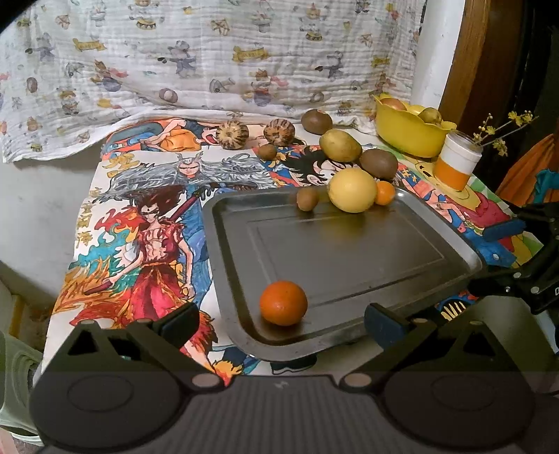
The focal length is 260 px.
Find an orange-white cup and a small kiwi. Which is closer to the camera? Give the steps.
Orange-white cup: at (457, 161), depth ≈ 39.2 cm
Small kiwi: at (307, 196), depth ≈ 29.5 cm
Comparison: 29.5 < 39.2
Closer: small kiwi
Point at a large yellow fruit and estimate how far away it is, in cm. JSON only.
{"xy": [352, 189], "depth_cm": 28.8}
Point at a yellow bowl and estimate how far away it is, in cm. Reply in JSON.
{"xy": [412, 136], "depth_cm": 45.8}
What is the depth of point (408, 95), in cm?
55.4
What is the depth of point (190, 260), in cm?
22.9
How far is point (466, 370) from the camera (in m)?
0.052
